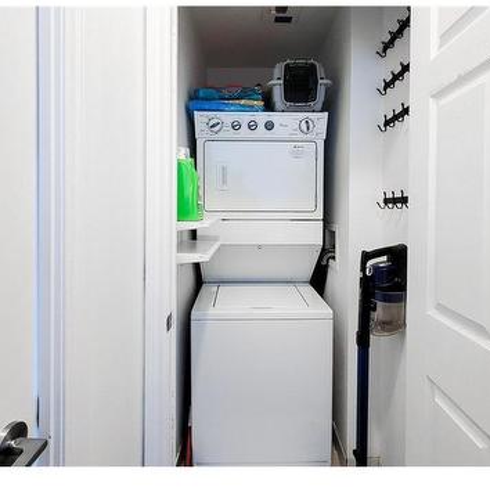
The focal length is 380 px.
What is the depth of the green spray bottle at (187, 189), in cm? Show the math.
Opposite edges: (186, 147), (186, 221)
True span ≈ 31.6 cm
Span in pixels = 221 − 147 = 74 px
Distance = focal length × true span / span in pixels = 380 × 31.6 / 74 = 162.3 cm
